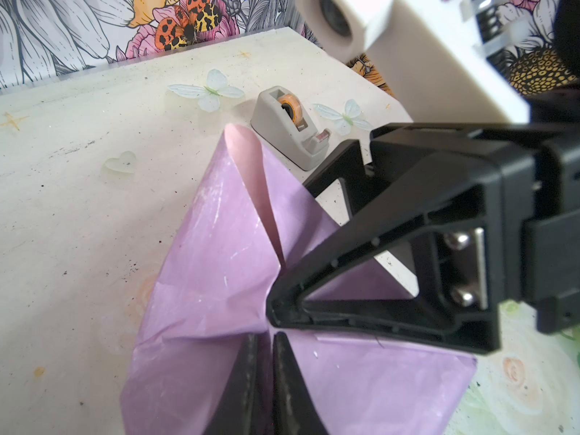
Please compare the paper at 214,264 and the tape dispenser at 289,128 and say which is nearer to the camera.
the paper
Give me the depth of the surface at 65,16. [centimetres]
29.9 cm
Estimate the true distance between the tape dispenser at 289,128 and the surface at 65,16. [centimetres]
34.0 cm
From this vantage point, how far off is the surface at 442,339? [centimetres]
9.7 cm
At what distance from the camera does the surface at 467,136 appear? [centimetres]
8.9 cm
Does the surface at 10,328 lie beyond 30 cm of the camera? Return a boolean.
false
